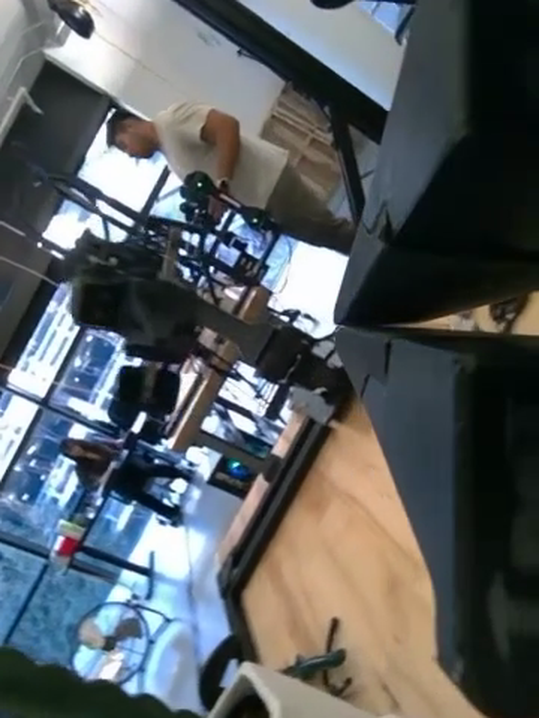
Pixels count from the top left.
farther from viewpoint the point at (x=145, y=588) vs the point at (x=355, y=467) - The point at (x=145, y=588)
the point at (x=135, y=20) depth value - 14.5 ft
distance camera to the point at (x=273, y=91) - 15.4 ft
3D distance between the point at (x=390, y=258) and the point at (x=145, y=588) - 16.3 ft
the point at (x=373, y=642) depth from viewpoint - 1.5 ft
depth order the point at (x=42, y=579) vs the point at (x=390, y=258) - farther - The point at (x=42, y=579)
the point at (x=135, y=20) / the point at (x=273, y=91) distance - 4.5 ft
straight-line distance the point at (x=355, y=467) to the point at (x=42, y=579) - 16.1 ft
